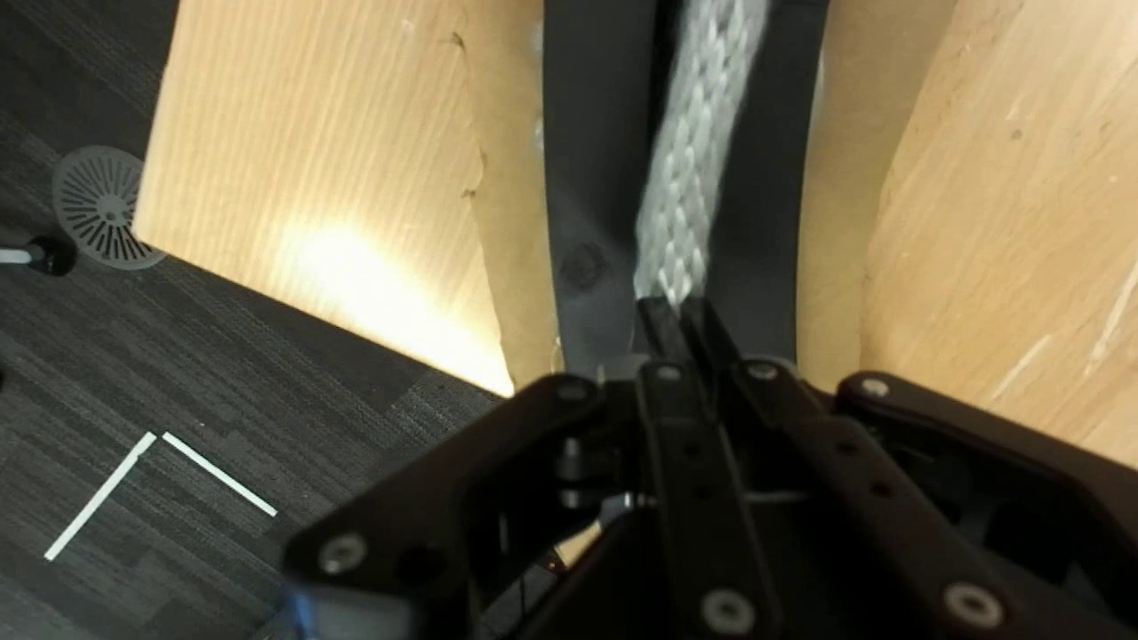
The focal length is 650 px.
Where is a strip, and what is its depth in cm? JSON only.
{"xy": [180, 445], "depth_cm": 134.8}
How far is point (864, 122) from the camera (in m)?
0.17
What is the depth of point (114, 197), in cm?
114.9
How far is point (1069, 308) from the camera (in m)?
0.25
